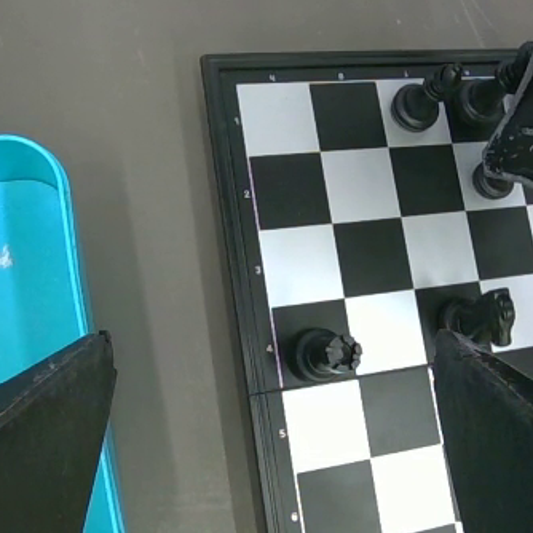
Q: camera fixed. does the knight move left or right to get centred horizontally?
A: left
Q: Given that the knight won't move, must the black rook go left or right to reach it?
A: right
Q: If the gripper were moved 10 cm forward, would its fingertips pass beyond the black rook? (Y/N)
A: Y
